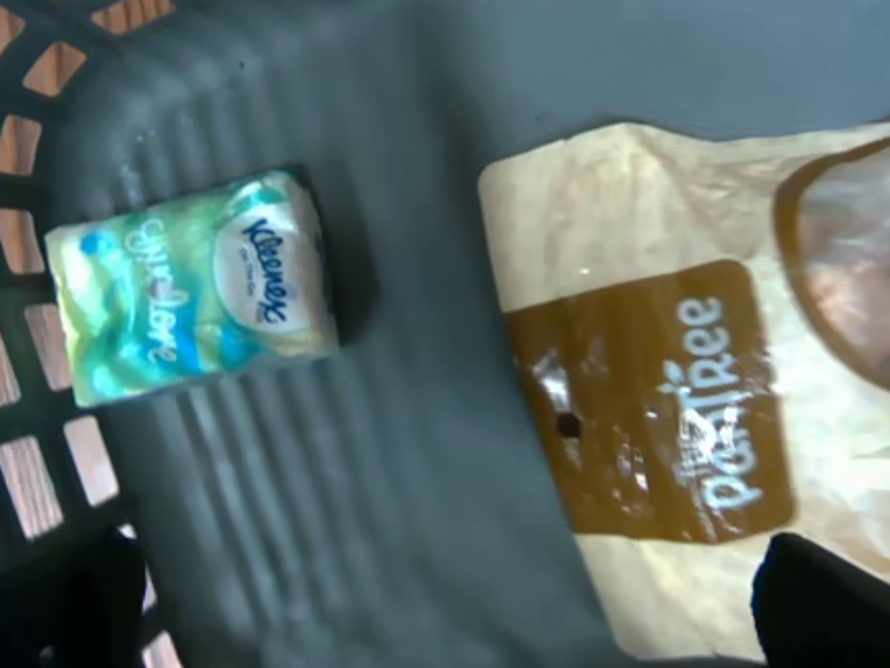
Along the approach axis only, how far from the fingertips to the basket at (150, 98)?
[A] 21.7 centimetres
[B] 10.6 centimetres
[C] 15.1 centimetres
[D] 31.0 centimetres
C

Sideways adjustment for the basket at (150, 98)?
[A] 9.2 centimetres to the left
[B] 9.2 centimetres to the right
A

In the camera's picture, would you move the gripper up or down to point at the basket at (150, 98)?
[A] down
[B] up
B

